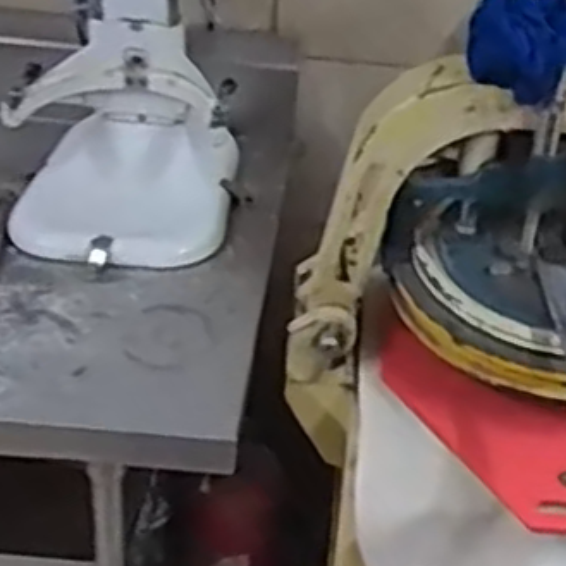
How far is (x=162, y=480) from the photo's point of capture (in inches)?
63.90

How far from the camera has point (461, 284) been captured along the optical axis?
118.8cm

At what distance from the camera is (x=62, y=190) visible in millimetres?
1479

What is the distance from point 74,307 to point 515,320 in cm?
53.5

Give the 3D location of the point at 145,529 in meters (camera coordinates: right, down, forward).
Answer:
(-0.201, 0.363, 1.621)

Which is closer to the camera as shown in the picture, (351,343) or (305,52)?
(351,343)

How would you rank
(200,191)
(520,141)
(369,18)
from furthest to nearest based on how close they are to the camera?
(369,18) > (200,191) > (520,141)

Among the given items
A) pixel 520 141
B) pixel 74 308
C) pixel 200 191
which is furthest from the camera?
pixel 200 191

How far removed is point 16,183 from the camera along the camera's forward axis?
1529 mm

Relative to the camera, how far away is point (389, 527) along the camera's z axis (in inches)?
47.32

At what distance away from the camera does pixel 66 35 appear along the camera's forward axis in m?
1.690

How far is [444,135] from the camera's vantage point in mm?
1121

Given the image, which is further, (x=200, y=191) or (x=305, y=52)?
(x=305, y=52)

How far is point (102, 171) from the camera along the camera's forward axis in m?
1.494

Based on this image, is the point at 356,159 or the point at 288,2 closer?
the point at 356,159

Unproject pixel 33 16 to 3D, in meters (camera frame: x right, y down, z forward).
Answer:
(-0.392, -0.422, 1.692)

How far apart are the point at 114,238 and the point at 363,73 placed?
1.725 ft

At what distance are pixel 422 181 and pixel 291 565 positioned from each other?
0.911m

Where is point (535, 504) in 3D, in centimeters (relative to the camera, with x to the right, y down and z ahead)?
(27.4, 24.1, 113.9)

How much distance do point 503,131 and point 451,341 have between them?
0.239 meters

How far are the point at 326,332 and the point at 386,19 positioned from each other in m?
0.608

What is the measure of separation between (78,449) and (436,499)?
1.304 ft

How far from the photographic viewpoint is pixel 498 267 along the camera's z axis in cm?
116.5
